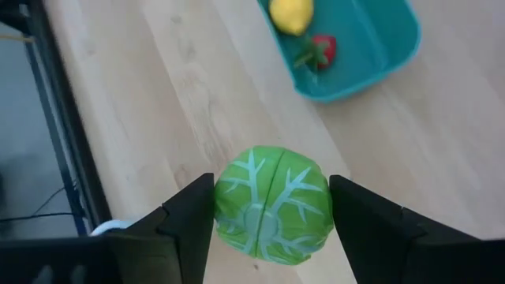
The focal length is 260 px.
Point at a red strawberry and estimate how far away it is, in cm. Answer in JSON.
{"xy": [316, 56], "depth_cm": 24.8}
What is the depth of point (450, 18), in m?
0.23
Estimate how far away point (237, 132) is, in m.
0.29
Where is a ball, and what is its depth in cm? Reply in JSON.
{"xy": [274, 219], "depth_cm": 9.0}
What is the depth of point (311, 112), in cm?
26.7
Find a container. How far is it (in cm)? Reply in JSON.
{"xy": [374, 28], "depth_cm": 25.0}
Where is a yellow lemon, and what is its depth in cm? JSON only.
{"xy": [292, 12], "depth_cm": 24.2}
